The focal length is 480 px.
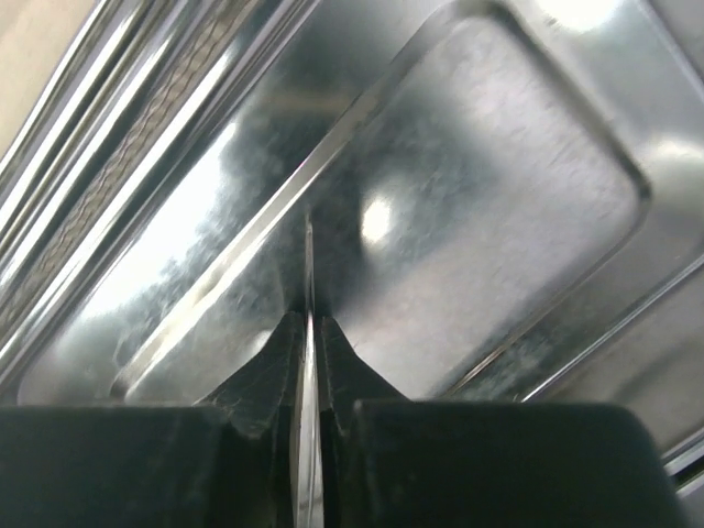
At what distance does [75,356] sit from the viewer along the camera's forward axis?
0.15 m

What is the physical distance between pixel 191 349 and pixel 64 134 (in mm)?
101

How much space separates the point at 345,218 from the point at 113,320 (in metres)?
0.08

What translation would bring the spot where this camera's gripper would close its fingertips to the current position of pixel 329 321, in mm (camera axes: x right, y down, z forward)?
(7, -4, -15)

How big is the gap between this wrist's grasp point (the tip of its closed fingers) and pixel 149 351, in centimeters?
5.3

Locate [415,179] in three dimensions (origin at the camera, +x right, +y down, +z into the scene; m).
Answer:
(0.018, -0.024, 0.138)

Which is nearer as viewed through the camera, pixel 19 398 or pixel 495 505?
pixel 495 505

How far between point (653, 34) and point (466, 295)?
8.6 centimetres

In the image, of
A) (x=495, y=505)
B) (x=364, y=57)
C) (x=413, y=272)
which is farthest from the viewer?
(x=413, y=272)

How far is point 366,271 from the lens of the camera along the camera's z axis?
148 millimetres

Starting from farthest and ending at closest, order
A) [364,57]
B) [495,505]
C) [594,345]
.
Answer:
[594,345]
[364,57]
[495,505]

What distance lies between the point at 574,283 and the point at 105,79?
0.15 metres

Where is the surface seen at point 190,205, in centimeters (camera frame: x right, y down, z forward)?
(-4.6, -1.7, 13.2)

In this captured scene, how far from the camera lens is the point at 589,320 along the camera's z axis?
6.56 inches

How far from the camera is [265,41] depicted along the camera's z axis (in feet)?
0.38

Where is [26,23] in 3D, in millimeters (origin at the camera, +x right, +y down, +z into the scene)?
(-81, -60, 113)

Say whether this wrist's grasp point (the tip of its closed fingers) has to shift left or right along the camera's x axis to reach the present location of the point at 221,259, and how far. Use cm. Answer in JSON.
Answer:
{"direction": "left", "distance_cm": 2.5}

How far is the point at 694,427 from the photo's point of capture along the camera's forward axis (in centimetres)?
13.7

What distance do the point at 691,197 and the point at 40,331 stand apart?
0.670ft

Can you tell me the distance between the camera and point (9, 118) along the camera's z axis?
120 millimetres

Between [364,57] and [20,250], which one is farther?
[364,57]

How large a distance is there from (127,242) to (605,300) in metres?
0.15

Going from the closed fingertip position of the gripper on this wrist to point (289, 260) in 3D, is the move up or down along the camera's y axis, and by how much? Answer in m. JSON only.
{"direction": "up", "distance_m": 0.021}

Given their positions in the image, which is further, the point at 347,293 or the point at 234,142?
the point at 347,293

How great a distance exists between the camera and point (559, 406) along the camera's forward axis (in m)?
0.04

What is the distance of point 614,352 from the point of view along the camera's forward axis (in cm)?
17.1

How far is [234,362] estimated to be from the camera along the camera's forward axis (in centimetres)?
15.7
